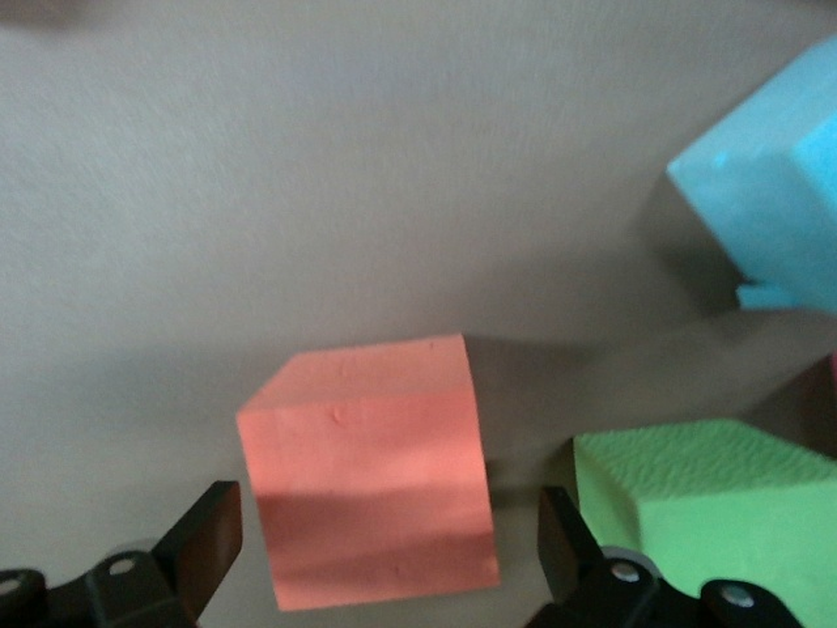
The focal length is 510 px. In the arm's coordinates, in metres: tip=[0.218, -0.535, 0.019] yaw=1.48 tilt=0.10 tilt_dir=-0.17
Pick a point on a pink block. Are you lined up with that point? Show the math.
Pink block: at (361, 437)
Going straight down, the gripper lands at: (390, 511)
Offset right in the image ~ -0.004 m
Offset up in the image ~ 0.040 m
Image right, in the arm's axes = (cos(yaw), sin(yaw)) = (cos(1.48), sin(1.48)) = (0.091, 0.996)
Image up, in the arm's axes = (-sin(yaw), cos(yaw)) = (-0.996, 0.091)
Move = offset right * image right + offset up * image up = -0.004 * (0.091, 0.996) + 0.040 * (-0.996, 0.091) = (-0.040, 0.000) m
Goal = tip + move = (0.218, -0.535) + (-0.040, 0.000) = (0.178, -0.535) m
Distance to move = sqrt((-0.040)**2 + 0.000**2) = 0.040 m
Lined up (within 0.02 m)? 0.040 >= 0.02, so no
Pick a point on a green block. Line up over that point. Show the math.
Green block: at (716, 497)
Going straight down, the gripper lands at: (390, 511)
Offset right in the image ~ 0.089 m
Offset up in the image ~ 0.018 m
Image right, in the arm's axes = (cos(yaw), sin(yaw)) = (cos(1.48), sin(1.48)) = (0.091, 0.996)
Image up, in the arm's axes = (-sin(yaw), cos(yaw)) = (-0.996, 0.091)
Move = offset right * image right + offset up * image up = 0.089 * (0.091, 0.996) + 0.018 * (-0.996, 0.091) = (-0.010, 0.090) m
Goal = tip + move = (0.218, -0.535) + (-0.010, 0.090) = (0.208, -0.445) m
Distance to move = sqrt((-0.010)**2 + 0.090**2) = 0.091 m
Lined up before moving (within 0.02 m)? 0.091 >= 0.02, so no
